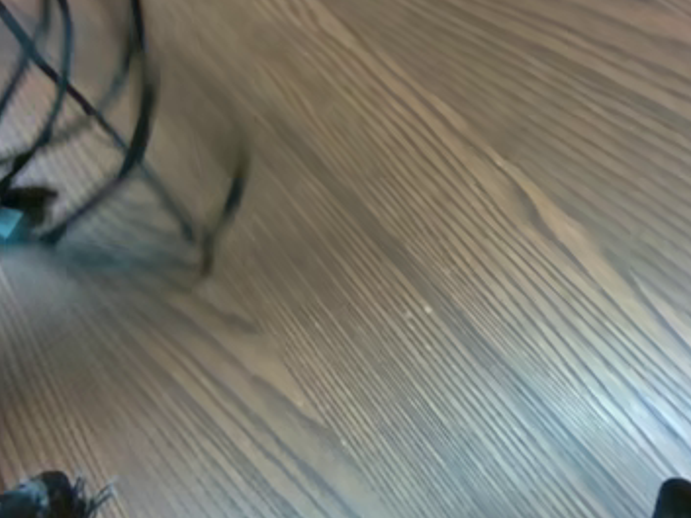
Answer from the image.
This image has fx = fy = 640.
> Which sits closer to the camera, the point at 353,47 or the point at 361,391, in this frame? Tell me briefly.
Looks like the point at 361,391.
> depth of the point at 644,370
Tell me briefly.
I'd estimate 28 cm.
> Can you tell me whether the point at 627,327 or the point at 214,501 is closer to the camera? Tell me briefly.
Going with the point at 627,327.
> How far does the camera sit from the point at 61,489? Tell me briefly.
Depth: 9 cm.
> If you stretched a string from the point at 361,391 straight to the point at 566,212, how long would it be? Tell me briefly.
Estimated: 14 cm.
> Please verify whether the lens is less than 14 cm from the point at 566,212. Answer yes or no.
No
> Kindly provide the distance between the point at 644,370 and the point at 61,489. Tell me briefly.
It comes to 26 cm.
